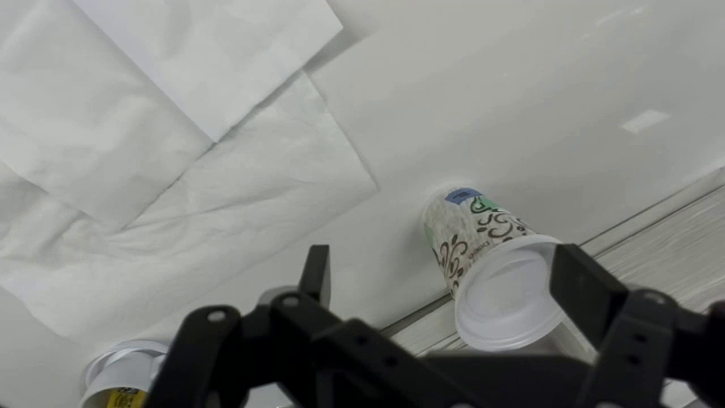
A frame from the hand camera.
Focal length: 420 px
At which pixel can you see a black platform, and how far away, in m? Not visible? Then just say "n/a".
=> n/a
